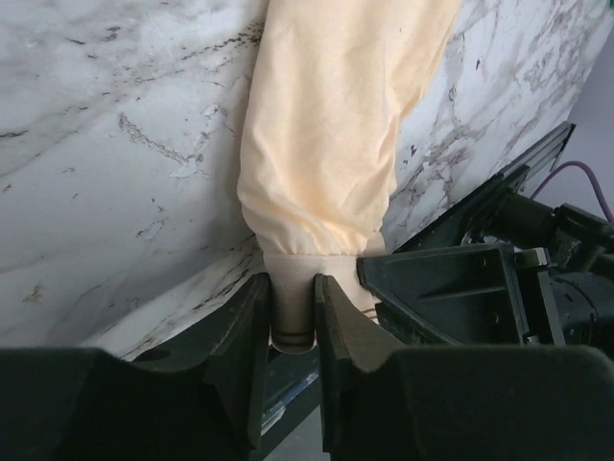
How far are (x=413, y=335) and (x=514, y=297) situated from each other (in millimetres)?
56

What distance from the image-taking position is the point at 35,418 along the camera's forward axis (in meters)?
0.030

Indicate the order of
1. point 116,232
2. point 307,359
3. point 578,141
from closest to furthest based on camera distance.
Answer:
point 116,232 < point 307,359 < point 578,141

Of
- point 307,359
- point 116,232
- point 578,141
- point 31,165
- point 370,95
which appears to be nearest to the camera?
point 31,165

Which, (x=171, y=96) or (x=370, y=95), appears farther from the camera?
(x=370, y=95)

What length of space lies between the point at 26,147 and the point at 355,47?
0.357 ft

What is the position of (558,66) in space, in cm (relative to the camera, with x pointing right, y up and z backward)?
(28.1, 19.0, -41.9)

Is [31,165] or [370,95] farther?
[370,95]

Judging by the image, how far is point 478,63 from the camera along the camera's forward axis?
25.7 centimetres

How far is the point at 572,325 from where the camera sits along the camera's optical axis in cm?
21.7

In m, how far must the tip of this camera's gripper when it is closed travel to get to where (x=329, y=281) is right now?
0.024

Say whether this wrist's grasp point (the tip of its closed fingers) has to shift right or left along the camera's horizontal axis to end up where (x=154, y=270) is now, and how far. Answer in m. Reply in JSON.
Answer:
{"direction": "left", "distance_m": 0.050}

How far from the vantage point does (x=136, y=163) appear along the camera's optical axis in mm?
112

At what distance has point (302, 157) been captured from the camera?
0.468 feet

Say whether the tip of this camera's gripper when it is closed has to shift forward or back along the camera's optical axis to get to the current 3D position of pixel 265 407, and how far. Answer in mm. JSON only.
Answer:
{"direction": "forward", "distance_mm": 122}

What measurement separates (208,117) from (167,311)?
0.079 meters

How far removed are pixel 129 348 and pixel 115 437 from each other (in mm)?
118

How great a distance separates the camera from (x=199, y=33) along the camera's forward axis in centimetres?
10.7

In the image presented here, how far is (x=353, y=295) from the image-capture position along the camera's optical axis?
17.9 cm

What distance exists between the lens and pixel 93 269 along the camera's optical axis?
0.118 metres

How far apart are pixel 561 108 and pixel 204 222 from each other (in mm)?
602

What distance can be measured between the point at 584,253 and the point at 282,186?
396mm

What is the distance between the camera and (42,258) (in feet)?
0.344

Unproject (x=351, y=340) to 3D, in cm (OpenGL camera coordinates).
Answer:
(0.9, -2.3, -8.1)

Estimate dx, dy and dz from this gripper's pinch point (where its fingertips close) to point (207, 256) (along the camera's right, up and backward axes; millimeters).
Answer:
(-35, 10, -4)

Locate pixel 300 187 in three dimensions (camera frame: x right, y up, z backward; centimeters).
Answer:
(-0.4, 1.8, -14.6)

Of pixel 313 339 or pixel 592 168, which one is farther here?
pixel 592 168
